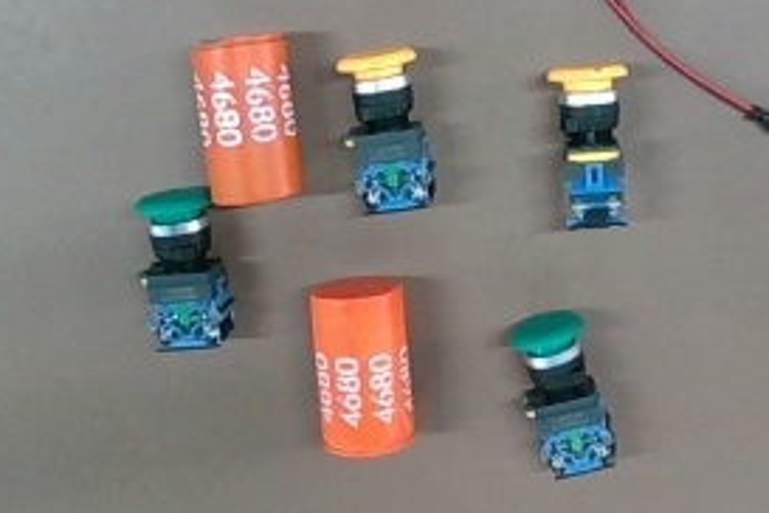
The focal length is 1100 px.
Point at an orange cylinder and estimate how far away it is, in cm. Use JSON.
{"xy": [243, 71], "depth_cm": 51.6}
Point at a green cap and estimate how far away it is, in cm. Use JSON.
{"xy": [545, 334], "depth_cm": 54.2}
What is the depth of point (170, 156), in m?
0.563
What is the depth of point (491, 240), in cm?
56.5
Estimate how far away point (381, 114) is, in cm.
52.9
